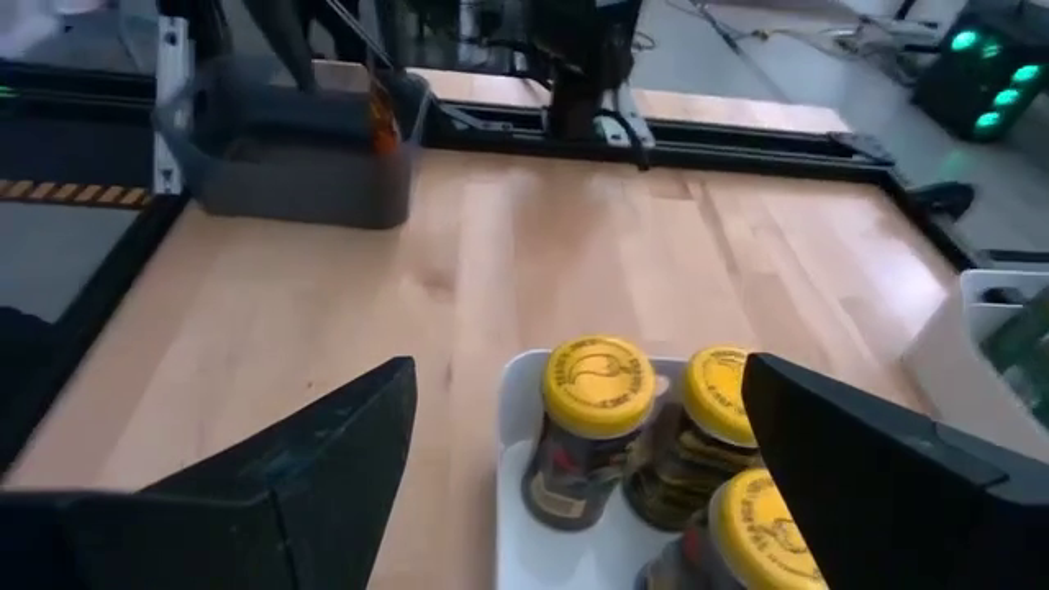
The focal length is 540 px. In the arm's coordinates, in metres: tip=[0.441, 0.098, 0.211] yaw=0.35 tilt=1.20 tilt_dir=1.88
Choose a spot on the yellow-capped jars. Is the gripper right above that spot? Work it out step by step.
Yellow-capped jars: at (599, 389)
Spot straight below the gripper: below the image
Gap right in the image ≈ 0.030 m
Gap up in the image ≈ 0.073 m
Image right, in the arm's axes = (cos(yaw), sin(yaw)) = (cos(0.35), sin(0.35)) = (0.939, 0.343)
Image up, in the arm's axes = (-sin(yaw), cos(yaw)) = (-0.343, 0.939)
Move = gap right * image right + gap up * image up = 0.030 * (0.939, 0.343) + 0.073 * (-0.343, 0.939) = (0.003, 0.079) m
Goal = tip + move = (0.441, 0.098) + (0.003, 0.079) = (0.444, 0.177) m
Length of the move = sqrt(0.003^2 + 0.079^2) = 0.079 m
Lined up (within 0.02 m)? 0.079 >= 0.02, so no
